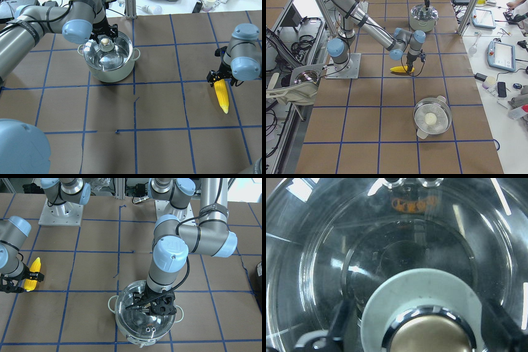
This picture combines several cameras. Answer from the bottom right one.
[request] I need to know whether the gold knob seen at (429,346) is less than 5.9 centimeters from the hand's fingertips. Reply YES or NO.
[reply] YES
